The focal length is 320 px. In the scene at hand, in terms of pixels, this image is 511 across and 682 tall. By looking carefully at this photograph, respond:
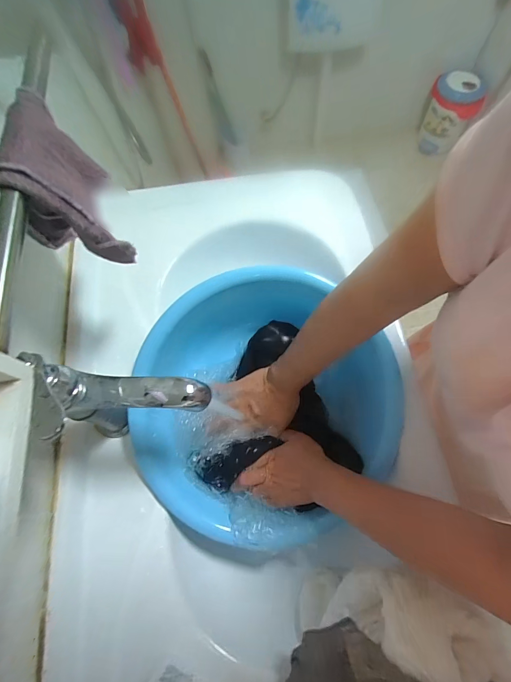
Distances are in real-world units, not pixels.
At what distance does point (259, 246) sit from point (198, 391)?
398mm

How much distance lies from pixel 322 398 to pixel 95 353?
0.35 meters

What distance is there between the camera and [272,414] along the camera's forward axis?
476mm

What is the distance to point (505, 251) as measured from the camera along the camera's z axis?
202 millimetres

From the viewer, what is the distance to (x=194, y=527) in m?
0.42

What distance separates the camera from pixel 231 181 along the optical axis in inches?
22.58

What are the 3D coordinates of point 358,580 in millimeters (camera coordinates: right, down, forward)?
(116, 268, 358)

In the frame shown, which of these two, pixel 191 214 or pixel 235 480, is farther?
pixel 191 214

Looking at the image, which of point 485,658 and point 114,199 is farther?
point 114,199

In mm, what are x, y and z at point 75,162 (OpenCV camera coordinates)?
(-171, -170, 317)

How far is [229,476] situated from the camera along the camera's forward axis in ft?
1.51

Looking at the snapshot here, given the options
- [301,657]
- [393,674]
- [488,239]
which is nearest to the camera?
[488,239]

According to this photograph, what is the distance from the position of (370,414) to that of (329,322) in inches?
8.12

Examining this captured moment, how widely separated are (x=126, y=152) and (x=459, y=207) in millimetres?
873

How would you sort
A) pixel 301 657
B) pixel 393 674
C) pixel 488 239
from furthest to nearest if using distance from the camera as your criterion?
pixel 301 657 > pixel 393 674 > pixel 488 239

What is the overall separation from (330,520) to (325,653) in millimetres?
138

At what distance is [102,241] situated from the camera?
0.30 metres

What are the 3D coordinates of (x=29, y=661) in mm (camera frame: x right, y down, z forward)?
(-221, 314, 336)

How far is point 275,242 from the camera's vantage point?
0.65 meters

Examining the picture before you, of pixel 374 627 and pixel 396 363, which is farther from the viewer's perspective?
pixel 396 363

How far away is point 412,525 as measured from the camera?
0.969ft

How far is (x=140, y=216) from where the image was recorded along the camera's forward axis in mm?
567

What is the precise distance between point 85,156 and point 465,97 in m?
1.80
